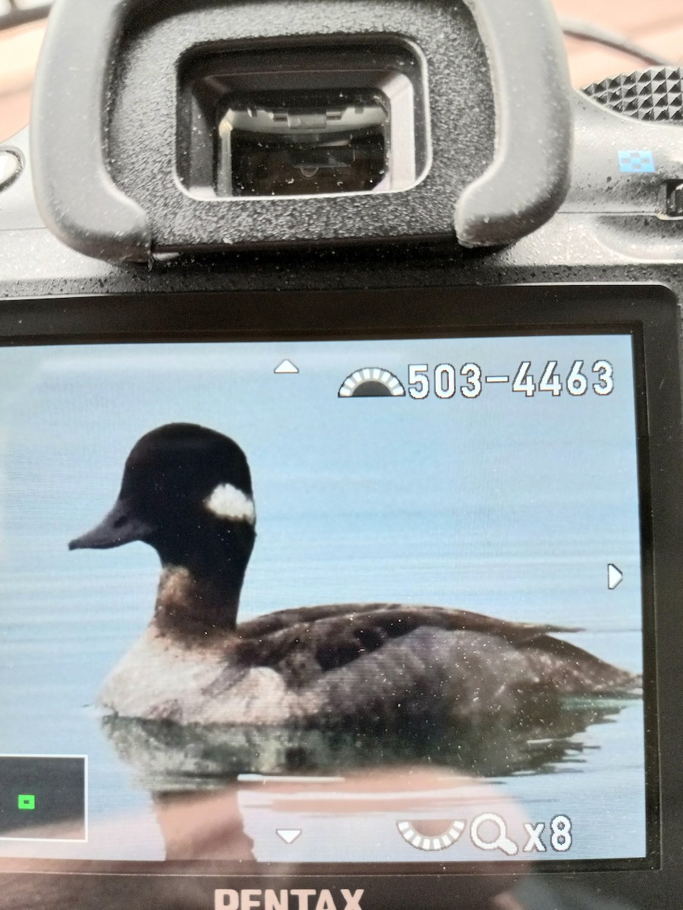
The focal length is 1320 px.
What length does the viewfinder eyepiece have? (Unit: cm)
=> 2.1
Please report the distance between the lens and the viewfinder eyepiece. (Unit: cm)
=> 11.3
